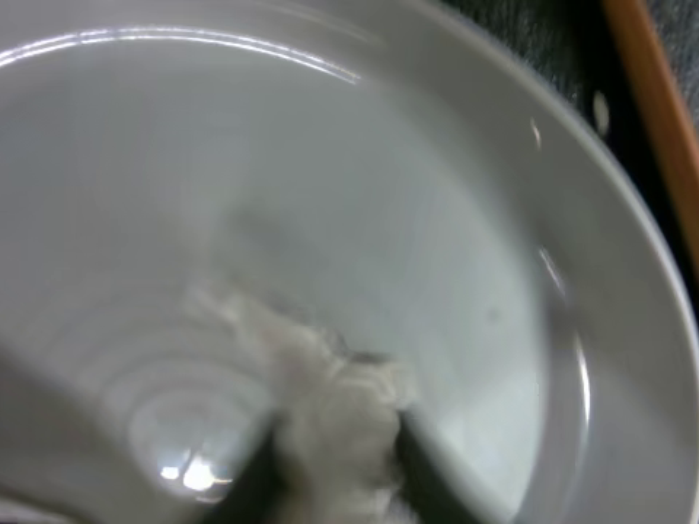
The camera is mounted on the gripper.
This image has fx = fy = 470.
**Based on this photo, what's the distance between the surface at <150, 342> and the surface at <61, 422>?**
Approximately 3.1 centimetres.

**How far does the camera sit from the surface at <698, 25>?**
Approximately 8.2 centimetres.

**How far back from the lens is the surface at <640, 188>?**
Approximately 9.0 centimetres.

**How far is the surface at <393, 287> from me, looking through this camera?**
Approximately 9.7 centimetres.

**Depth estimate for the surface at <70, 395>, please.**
Approximately 10.6 centimetres.

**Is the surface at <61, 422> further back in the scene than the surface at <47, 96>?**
Yes.

